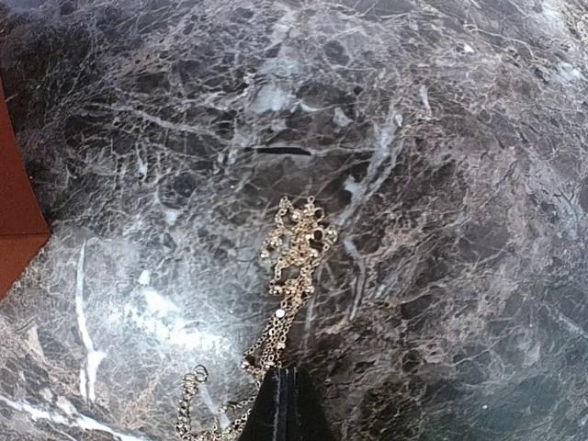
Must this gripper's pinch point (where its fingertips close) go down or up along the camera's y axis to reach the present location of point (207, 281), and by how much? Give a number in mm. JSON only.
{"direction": "up", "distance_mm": 32}

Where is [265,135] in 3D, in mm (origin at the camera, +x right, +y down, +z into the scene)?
(-7, -28, 100)

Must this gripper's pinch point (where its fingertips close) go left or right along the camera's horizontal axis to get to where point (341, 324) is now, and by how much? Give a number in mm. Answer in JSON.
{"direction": "right", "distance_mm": 18}

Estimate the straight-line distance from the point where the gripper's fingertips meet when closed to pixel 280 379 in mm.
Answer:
2

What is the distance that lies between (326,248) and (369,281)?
0.017 m

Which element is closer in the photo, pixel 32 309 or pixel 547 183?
pixel 547 183

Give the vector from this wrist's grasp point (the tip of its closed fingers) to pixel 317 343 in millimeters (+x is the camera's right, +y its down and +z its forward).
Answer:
(10, -12, 3)

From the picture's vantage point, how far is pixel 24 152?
0.111 metres

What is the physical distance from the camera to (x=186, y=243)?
0.102 meters

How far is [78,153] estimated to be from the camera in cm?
10.7

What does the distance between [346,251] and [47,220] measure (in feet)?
0.400

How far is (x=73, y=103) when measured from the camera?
10.8 centimetres

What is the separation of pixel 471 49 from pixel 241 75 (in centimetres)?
8.8

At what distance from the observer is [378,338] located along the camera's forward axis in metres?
0.095

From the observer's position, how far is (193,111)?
102 millimetres

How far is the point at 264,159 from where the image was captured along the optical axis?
100mm

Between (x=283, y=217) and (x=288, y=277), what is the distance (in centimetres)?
1.9

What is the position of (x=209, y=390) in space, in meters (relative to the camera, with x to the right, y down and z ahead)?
(-0.027, 0.061, 0.100)

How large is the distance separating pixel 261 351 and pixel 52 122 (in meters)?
0.130

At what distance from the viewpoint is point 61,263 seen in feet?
0.352

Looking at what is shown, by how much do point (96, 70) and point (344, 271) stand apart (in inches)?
5.05

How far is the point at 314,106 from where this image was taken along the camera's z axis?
0.323 feet

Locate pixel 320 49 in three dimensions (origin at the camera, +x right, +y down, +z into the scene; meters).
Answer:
(0.012, -0.060, 0.098)
